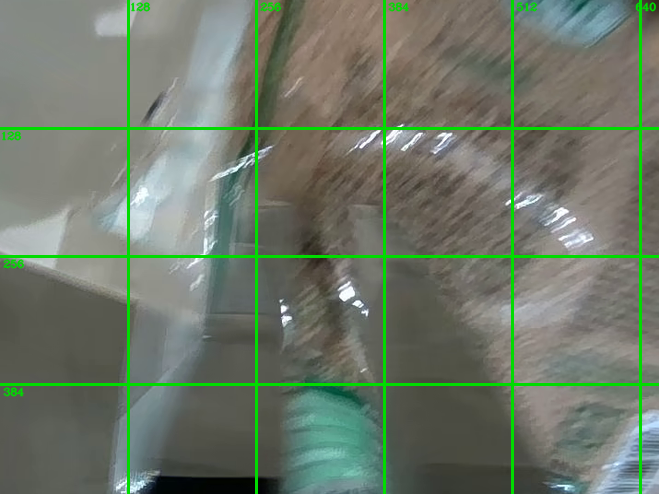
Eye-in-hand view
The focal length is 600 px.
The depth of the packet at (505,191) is 19.2 cm.
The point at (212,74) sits 22.3 cm from the camera.
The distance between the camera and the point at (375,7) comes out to 17.4 cm.
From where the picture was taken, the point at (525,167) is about 19.2 cm away.
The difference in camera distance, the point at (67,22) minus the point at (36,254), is -4.4 cm.
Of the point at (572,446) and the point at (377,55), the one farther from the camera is the point at (572,446).
